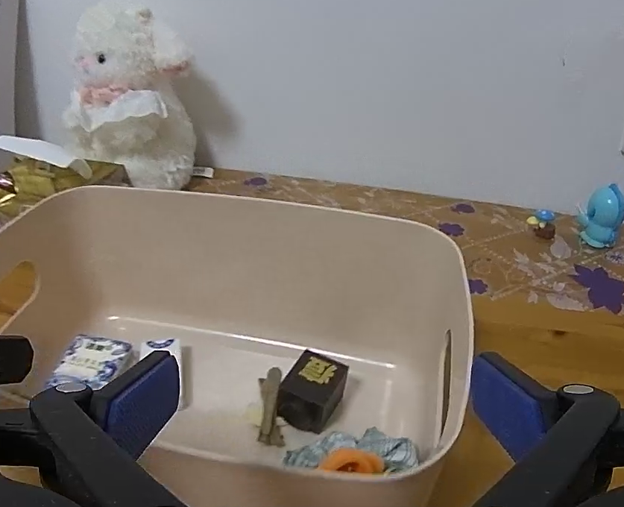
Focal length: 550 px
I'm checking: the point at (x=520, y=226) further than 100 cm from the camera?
nope
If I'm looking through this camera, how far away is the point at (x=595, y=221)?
54.0 cm
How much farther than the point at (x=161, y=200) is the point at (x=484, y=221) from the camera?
21.5 cm
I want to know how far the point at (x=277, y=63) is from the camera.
61.6 cm
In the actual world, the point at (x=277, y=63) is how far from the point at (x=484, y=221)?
29.5 cm
